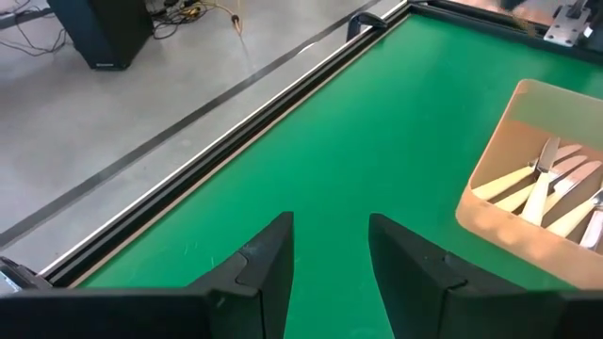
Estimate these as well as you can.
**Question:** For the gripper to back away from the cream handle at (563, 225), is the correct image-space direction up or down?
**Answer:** Up.

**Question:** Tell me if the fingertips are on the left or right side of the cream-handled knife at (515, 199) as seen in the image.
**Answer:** Left.

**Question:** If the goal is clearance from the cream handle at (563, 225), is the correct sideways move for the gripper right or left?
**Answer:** Left.

